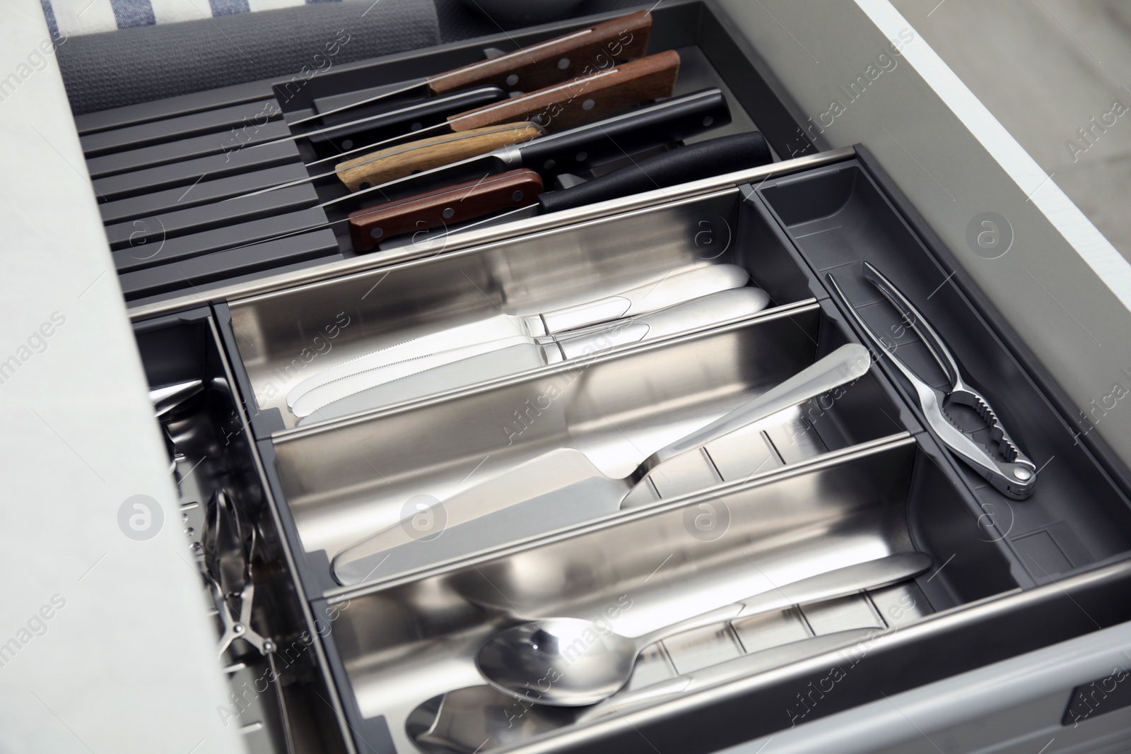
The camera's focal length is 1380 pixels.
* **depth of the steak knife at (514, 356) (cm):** 61
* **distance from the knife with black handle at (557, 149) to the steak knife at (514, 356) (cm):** 12
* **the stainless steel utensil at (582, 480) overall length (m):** 0.24
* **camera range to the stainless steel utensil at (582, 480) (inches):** 23
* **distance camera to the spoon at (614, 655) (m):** 0.54
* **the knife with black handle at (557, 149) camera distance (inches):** 26
